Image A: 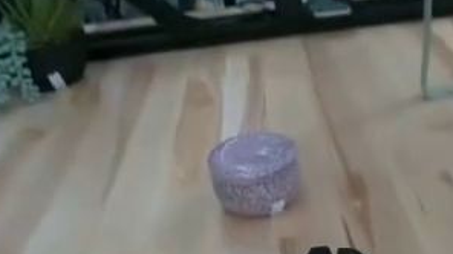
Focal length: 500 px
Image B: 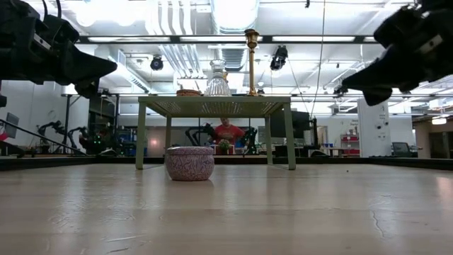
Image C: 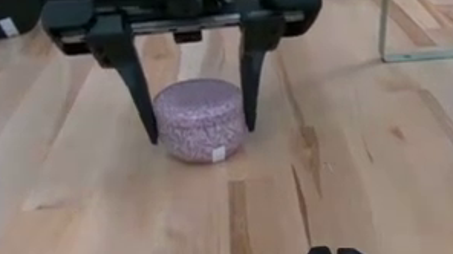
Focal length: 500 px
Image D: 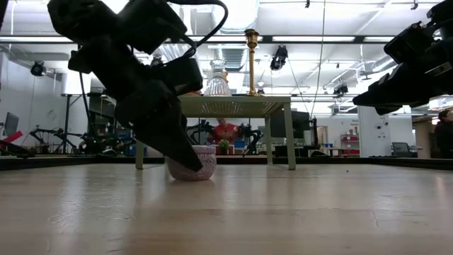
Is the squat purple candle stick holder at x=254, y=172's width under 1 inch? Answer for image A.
Nope
